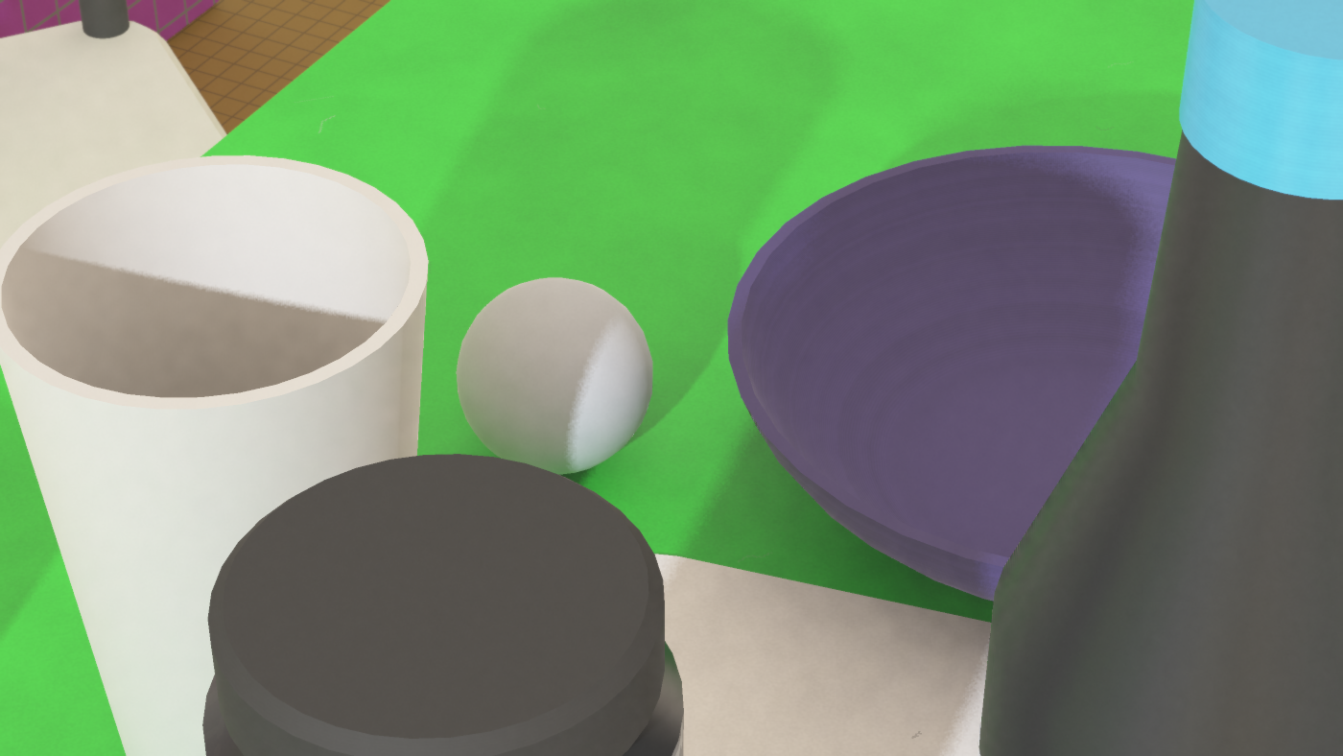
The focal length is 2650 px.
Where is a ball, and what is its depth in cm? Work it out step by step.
Pixel: (554, 375)
Edges: (461, 347), (650, 400)
Span in the image = √((650 − 461)² + (400 − 347)²) = 196 px
Real span ≈ 4.2 cm
Distance = focal length × real span ÷ span in the image = 2650 × 4.2 ÷ 196 = 56.8 cm
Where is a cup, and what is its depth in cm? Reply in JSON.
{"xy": [200, 324], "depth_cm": 49.2}
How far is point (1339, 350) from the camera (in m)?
0.295
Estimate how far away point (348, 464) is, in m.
0.442
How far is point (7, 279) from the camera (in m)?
0.450
